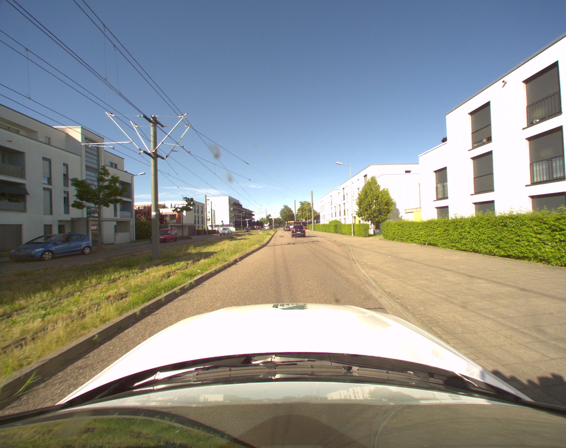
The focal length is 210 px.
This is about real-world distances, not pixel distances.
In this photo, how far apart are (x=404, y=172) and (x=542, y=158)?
18585 mm

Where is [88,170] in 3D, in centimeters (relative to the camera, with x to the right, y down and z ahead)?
(-2323, -606, 2476)

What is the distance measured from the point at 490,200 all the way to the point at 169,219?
182 feet

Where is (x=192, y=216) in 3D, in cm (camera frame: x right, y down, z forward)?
(-2447, -170, 5509)

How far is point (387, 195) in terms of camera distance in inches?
870

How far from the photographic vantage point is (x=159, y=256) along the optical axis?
10.3m

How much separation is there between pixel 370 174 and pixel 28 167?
3526 centimetres

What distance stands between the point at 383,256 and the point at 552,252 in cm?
459

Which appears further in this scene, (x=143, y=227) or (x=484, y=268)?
(x=143, y=227)

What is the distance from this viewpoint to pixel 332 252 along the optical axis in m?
12.0

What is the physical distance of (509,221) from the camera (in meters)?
7.11

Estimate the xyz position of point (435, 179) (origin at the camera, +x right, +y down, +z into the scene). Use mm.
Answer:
(11833, -3416, 16840)

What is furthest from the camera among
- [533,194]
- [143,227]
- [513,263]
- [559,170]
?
[143,227]

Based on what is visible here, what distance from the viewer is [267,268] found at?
754 cm

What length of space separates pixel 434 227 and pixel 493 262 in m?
4.94

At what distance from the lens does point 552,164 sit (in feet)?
32.1

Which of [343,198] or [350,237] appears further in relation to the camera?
[343,198]

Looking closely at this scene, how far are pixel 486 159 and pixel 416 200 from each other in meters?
12.6

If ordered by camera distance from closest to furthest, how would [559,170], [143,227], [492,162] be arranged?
[559,170]
[492,162]
[143,227]

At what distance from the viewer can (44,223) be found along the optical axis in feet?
64.6

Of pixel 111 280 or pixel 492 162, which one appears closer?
pixel 111 280

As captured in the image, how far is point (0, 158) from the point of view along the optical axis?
58.6 ft

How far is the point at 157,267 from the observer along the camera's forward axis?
320 inches
